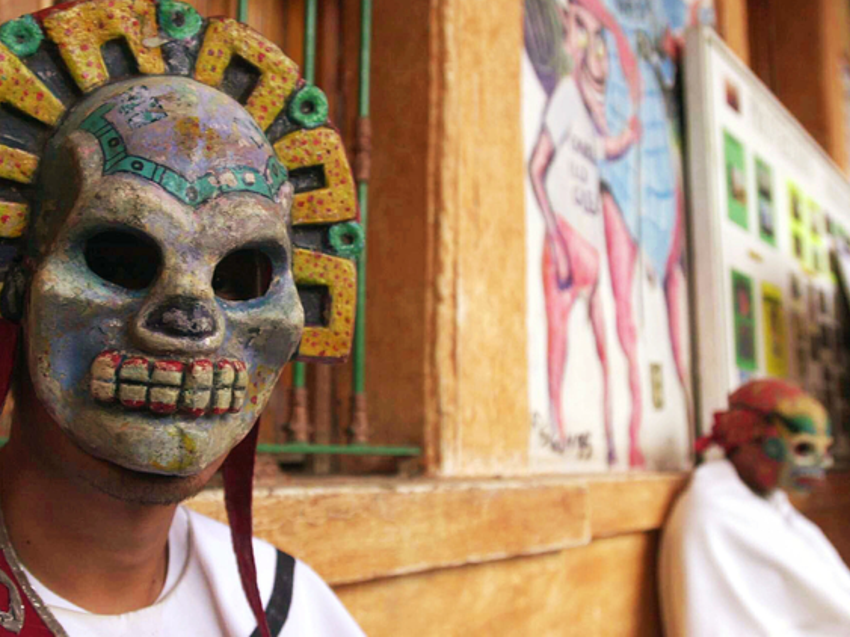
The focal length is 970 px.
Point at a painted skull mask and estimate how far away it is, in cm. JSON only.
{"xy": [160, 275], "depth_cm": 57.9}
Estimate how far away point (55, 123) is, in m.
0.625
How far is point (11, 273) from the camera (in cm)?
61.4
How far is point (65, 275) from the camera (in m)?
0.577
